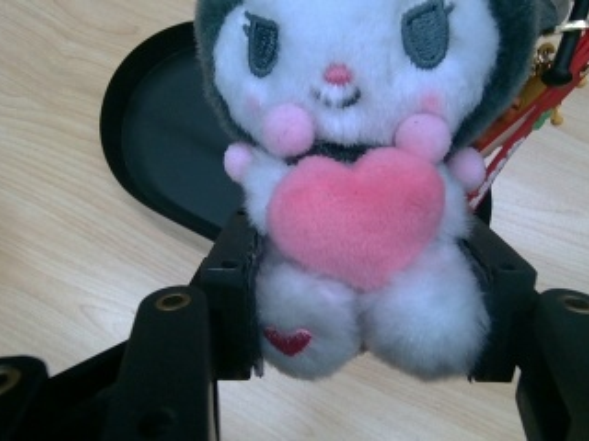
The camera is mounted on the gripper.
From this vantage point, how far off is pixel (87, 370)? (Unit: centimetres) Number only. Answer: 6.7
depth of pixel (578, 399)
(Unit: centimetres) Number only. Answer: 5.0
Compute the norm of the vector from pixel (175, 221) to pixel (50, 225). (Unit: centimetres) Number only. Answer: 11.1
i need the depth for pixel (577, 287)
(Unit: centimetres) Number only. Answer: 27.9
Say how far pixel (343, 342) is from pixel (87, 370). (Unit: centimetres) Number only. Answer: 4.4
Tell me how far into the scene pixel (175, 221) sits, measured from the camera. (Unit: centimetres) Number only. Answer: 30.4
